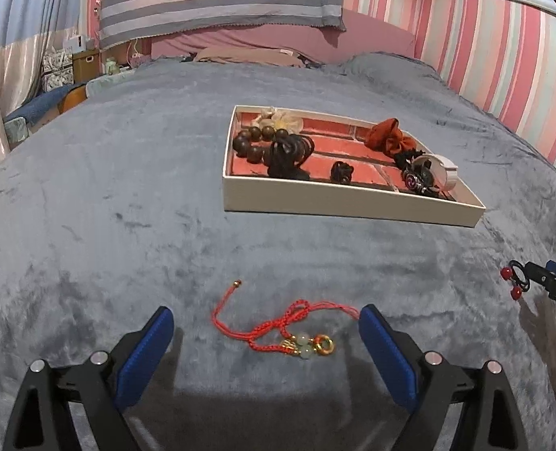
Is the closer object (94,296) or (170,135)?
(94,296)

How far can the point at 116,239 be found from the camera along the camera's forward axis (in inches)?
6.74

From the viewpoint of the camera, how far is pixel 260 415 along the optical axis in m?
0.10

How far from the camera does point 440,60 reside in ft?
3.98

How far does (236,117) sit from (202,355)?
350 millimetres

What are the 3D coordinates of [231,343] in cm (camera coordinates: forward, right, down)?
(12.7, -2.6, 6.7)

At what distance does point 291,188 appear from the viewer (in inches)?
8.04

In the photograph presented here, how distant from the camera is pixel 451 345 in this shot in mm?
134

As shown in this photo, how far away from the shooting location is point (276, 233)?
0.661ft

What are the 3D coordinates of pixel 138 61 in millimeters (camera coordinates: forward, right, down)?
(1311, -1003, -1235)

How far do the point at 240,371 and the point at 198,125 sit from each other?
1.205 feet

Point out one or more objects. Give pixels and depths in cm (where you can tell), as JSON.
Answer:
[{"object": "tray", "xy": [344, 204], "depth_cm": 22.1}, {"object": "red cord bracelet", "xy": [282, 327]}, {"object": "grey bed", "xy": [103, 213], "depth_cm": 19.0}]

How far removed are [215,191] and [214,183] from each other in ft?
0.05

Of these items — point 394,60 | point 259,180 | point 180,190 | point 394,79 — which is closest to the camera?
point 259,180

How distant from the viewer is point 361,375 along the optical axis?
0.393 ft

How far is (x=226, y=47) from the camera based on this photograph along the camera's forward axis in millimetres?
1316

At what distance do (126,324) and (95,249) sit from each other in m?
0.08

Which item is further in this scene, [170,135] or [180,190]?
[170,135]
